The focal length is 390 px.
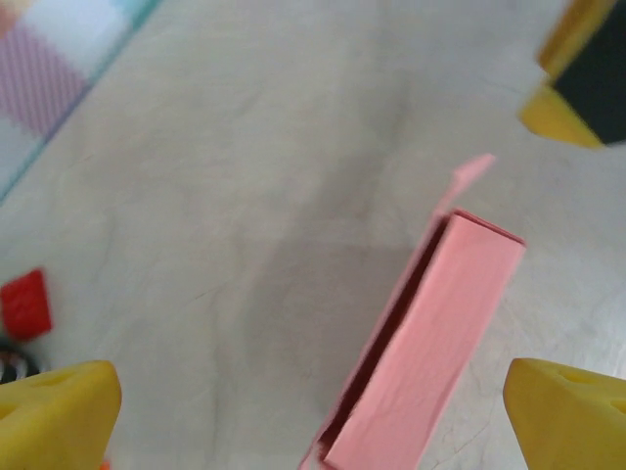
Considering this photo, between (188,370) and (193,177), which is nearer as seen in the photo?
(188,370)

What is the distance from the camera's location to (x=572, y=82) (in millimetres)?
146

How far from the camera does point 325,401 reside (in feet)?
0.954

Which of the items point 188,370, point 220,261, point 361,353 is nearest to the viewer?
point 361,353

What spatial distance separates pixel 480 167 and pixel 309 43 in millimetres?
216

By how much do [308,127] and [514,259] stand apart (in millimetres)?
229

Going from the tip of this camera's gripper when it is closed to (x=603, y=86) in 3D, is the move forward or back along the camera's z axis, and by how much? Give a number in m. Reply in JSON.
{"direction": "forward", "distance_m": 0.049}

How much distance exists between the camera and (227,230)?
1.145 feet

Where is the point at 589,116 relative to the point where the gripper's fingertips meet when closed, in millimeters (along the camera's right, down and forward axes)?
(111, -83, 58)

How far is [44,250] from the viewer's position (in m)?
0.379

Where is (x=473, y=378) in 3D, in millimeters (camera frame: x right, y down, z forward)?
(121, 103, 277)

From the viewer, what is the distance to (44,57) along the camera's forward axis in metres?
0.395

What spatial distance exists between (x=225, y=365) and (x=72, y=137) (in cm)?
30.4

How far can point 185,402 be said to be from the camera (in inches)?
12.19

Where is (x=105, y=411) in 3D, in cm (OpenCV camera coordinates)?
(-4.7, 4.1, 8.9)

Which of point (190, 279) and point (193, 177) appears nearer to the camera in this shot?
point (190, 279)

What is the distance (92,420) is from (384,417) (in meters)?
0.141

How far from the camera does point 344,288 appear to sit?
314 millimetres

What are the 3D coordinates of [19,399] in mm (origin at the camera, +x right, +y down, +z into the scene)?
(-54, 31, 71)

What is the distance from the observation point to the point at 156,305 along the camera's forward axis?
340 mm

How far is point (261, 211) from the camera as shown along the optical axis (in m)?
0.349

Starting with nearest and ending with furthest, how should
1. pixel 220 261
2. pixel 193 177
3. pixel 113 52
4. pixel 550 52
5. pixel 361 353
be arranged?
1. pixel 550 52
2. pixel 361 353
3. pixel 220 261
4. pixel 193 177
5. pixel 113 52

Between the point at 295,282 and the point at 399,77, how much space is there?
0.218 metres

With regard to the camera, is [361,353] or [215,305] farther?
[215,305]

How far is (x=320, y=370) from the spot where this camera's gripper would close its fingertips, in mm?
217

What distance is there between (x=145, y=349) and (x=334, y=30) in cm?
35.9

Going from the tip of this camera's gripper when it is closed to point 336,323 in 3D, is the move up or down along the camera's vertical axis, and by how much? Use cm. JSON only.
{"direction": "down", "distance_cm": 3.4}
